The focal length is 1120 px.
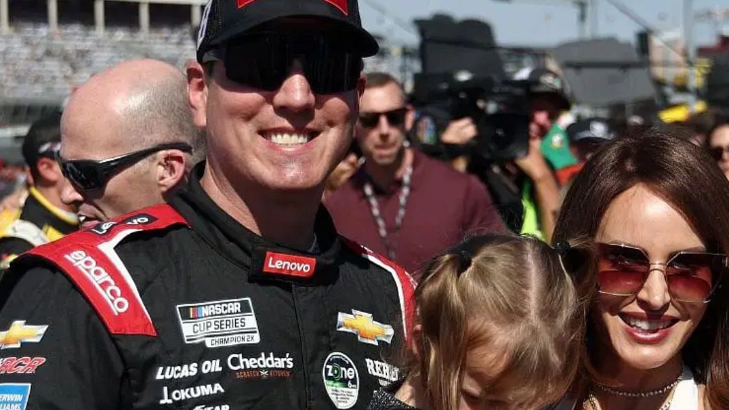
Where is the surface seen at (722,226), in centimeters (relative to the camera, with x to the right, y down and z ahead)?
(76, 5, 238)

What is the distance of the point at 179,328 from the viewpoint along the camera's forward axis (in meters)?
2.20

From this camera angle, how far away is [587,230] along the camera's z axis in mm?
2486

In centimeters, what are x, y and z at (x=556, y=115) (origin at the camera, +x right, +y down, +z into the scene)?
(131, -61, 765)

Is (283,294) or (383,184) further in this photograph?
(383,184)

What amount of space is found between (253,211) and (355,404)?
0.47 m

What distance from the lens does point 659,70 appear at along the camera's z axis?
39.7 meters

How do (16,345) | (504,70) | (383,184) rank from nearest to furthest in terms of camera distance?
(16,345) < (383,184) < (504,70)

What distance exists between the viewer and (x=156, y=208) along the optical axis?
2.45 m

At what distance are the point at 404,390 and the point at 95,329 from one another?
0.65m

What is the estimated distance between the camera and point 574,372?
7.60 ft

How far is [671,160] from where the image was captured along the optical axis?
2.44 meters

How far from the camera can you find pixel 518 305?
221cm

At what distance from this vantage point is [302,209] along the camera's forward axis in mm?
2442

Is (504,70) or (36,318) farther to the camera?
(504,70)

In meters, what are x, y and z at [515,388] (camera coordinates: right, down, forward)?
(0.30, 0.36, 2.21)

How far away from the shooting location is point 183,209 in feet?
7.95

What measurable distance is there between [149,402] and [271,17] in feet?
2.66

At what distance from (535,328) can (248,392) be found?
1.91 ft

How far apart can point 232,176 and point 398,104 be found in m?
4.03

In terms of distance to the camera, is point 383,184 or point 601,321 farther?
point 383,184

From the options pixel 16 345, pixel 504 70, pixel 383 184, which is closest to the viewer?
pixel 16 345

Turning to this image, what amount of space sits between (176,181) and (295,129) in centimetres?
84
